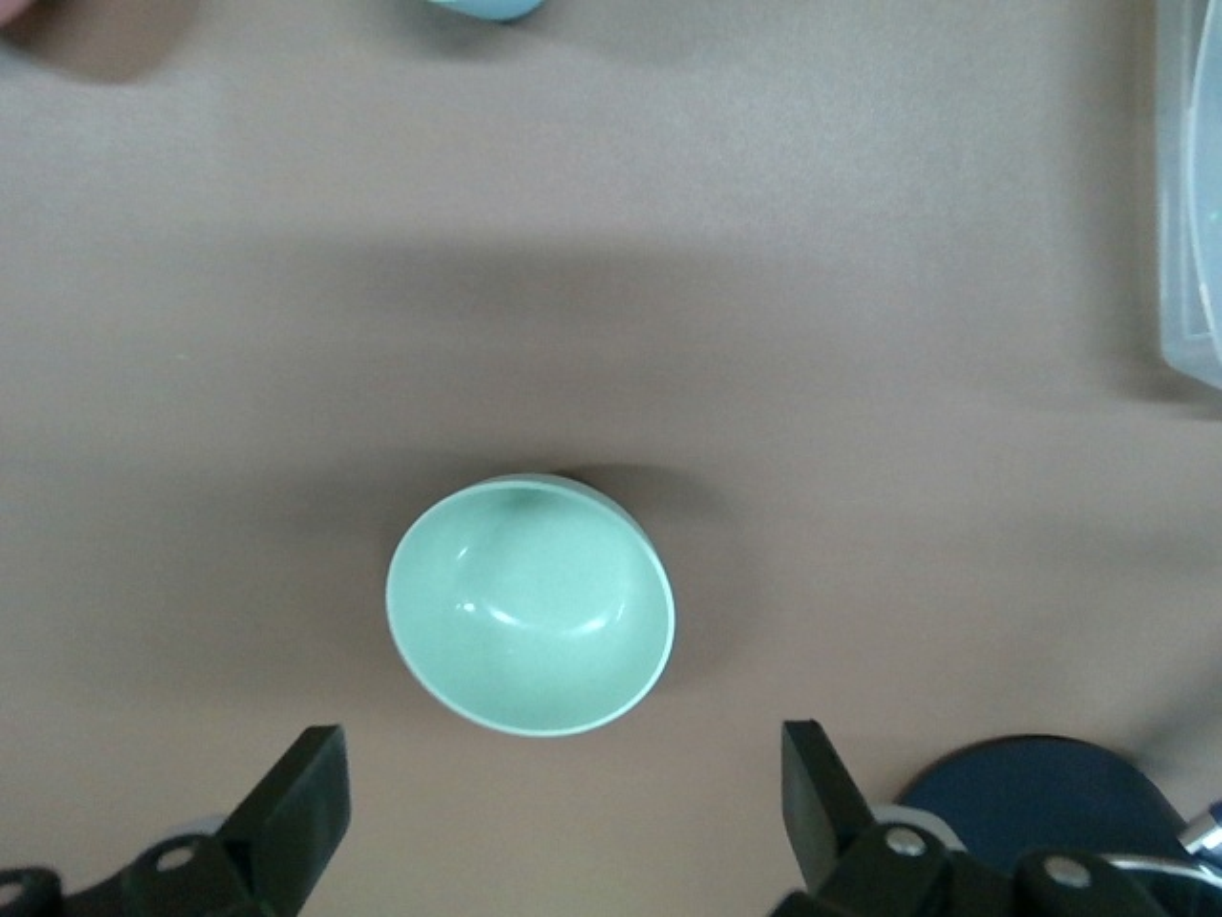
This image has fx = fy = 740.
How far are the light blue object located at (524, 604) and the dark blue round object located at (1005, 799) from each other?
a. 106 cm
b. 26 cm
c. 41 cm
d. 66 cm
b

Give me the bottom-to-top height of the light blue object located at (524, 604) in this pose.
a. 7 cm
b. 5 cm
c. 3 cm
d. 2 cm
b

